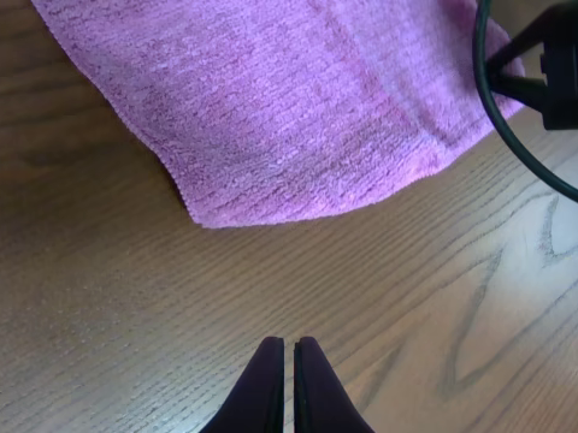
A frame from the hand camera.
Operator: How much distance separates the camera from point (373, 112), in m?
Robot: Approximately 0.246 m.
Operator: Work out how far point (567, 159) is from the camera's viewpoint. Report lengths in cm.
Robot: Point (567, 159) sits about 33.3 cm away.
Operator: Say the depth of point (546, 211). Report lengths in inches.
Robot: 12.3 in.
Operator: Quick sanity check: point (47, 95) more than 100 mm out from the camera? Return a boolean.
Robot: true
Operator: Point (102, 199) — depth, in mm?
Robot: Looks like 183 mm.
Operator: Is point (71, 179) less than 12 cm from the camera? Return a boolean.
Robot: false
